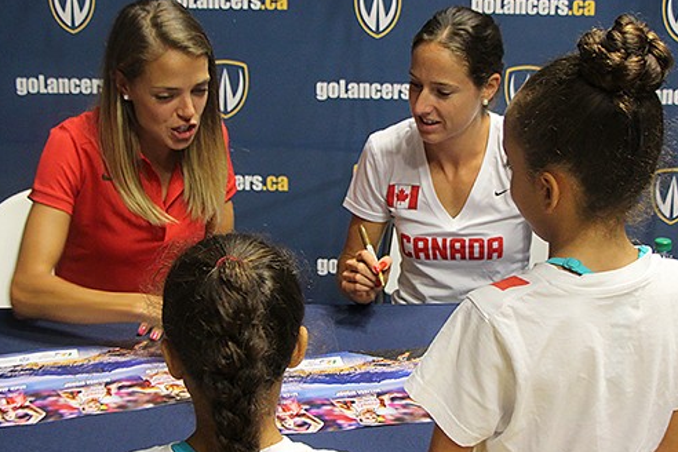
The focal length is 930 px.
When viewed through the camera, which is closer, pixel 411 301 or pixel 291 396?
pixel 291 396

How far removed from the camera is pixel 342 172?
2871mm

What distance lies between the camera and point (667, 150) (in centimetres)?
117

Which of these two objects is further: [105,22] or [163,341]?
[105,22]

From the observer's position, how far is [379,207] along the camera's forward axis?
2134 mm

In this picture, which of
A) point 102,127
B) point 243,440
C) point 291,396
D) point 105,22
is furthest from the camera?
point 105,22

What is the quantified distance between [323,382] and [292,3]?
4.87 ft

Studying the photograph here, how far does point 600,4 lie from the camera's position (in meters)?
2.77

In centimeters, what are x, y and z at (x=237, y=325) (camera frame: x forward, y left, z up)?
(99, 11, -11)

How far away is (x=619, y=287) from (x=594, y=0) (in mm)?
1871

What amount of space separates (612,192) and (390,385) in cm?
61

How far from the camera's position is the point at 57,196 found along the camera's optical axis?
1861mm

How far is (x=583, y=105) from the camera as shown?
1070 millimetres

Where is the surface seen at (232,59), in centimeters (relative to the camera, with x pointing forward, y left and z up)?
(276, 32, 50)

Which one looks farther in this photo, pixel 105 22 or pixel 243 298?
pixel 105 22

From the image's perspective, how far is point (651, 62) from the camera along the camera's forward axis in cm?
107

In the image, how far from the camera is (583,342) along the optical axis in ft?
3.56

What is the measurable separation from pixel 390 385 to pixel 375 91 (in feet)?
4.66

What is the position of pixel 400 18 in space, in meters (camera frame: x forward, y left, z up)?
(2.75, -0.18, 0.62)

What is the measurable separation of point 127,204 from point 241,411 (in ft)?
3.35

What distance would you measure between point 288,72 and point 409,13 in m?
0.40

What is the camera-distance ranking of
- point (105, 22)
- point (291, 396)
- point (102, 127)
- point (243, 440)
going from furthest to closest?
1. point (105, 22)
2. point (102, 127)
3. point (291, 396)
4. point (243, 440)

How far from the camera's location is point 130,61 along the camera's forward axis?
183cm
